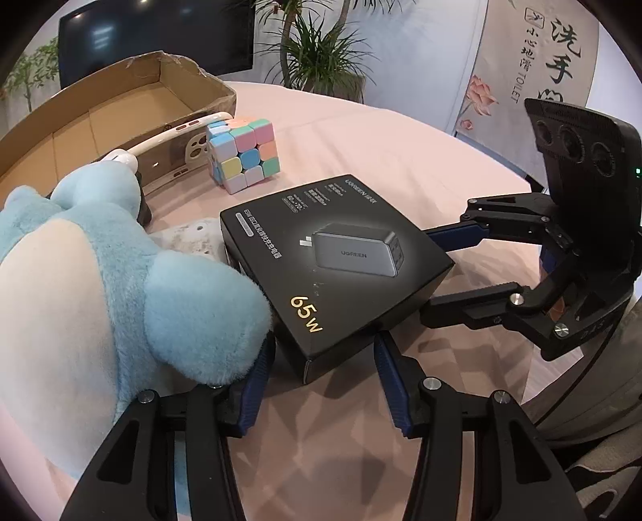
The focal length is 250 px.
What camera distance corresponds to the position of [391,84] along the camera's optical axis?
1458 mm

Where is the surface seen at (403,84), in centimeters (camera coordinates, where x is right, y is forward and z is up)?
(60.6, 142.2, 140.2)

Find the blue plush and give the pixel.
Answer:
(120, 273)

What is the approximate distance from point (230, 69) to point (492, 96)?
5.857 feet

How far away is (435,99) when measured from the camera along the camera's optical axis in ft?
4.586

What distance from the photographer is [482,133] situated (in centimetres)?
137.0

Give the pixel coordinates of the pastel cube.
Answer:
(245, 156)

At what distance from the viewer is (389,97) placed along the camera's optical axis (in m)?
1.545

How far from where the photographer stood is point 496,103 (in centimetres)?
114.9

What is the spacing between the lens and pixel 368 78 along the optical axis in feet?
4.897

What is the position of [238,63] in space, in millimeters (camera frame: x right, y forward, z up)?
(-539, 1117, 1327)

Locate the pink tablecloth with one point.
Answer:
(401, 152)

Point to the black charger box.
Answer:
(337, 268)

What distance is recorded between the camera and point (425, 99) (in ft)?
4.709

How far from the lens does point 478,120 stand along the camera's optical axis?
4.346 feet
